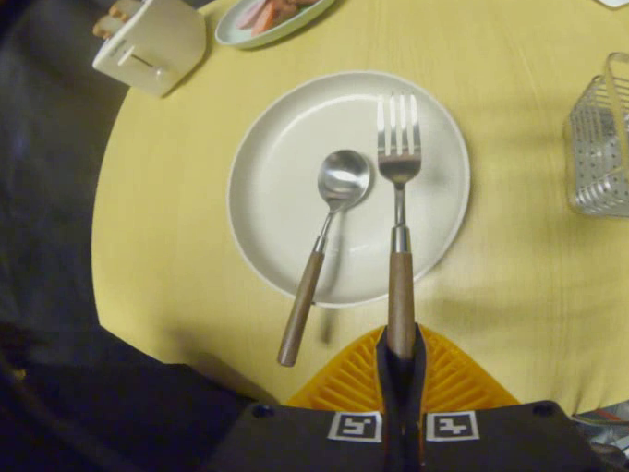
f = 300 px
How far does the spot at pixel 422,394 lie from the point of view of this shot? 82 millimetres
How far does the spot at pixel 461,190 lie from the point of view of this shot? 188 millimetres
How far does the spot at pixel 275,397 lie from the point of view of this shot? 273 millimetres
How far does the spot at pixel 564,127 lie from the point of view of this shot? 165 millimetres
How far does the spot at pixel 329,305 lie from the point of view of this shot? 217 millimetres
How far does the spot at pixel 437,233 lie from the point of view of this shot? 202 millimetres
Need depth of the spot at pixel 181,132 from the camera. 380 millimetres
